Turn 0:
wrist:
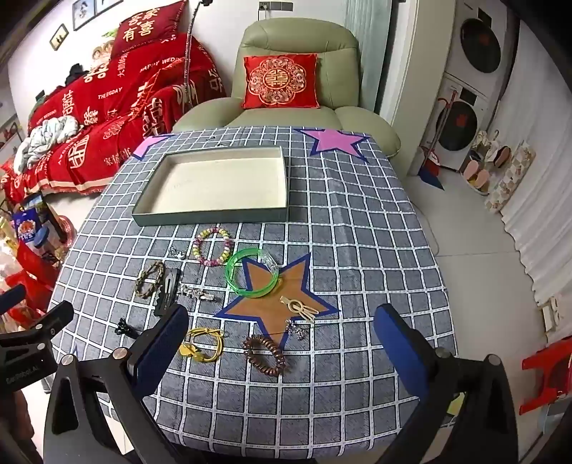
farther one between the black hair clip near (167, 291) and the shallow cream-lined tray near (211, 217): the shallow cream-lined tray
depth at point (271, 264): 32 cm
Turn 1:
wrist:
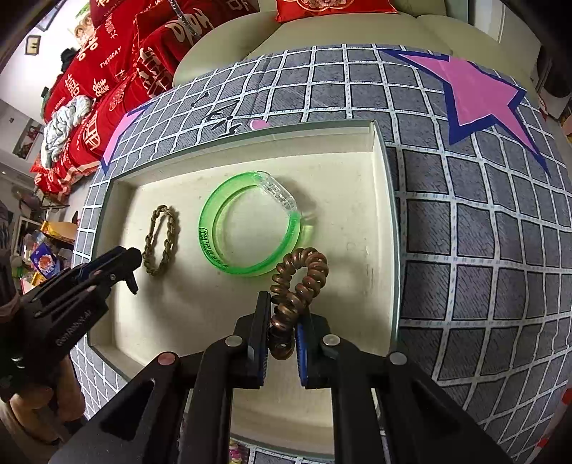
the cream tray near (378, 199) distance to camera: 14 cm
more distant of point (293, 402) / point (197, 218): point (197, 218)
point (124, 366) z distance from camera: 16 cm
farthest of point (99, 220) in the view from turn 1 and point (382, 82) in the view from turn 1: point (99, 220) in the view from turn 1
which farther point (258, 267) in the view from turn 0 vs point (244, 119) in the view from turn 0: point (244, 119) in the view from turn 0
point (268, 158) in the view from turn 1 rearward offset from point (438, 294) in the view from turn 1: 6 cm
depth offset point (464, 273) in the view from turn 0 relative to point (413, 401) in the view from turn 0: 77 cm
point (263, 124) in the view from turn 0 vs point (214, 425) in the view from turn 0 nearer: point (214, 425) in the view from turn 0
